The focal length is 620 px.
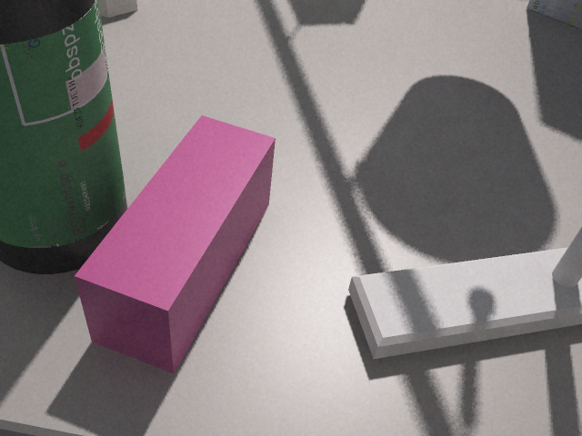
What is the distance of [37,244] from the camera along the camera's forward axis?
0.704 feet

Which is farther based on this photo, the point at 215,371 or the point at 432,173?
the point at 432,173

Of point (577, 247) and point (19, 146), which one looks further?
point (577, 247)

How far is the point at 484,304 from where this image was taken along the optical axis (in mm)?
221

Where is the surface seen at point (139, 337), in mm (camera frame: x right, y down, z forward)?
(-48, 38, 195)

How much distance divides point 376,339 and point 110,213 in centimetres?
10.5

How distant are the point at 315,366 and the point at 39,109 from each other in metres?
0.120

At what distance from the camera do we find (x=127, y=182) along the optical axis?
0.263 meters

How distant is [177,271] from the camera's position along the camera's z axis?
18.8 cm

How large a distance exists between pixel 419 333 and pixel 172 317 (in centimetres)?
8.4

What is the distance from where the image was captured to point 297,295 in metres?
0.231

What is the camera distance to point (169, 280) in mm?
186

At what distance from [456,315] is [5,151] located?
156 mm

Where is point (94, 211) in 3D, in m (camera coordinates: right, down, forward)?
(-0.069, -0.002, 0.216)

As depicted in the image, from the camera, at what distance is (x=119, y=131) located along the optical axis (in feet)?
0.936

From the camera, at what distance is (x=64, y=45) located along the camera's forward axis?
17.0cm
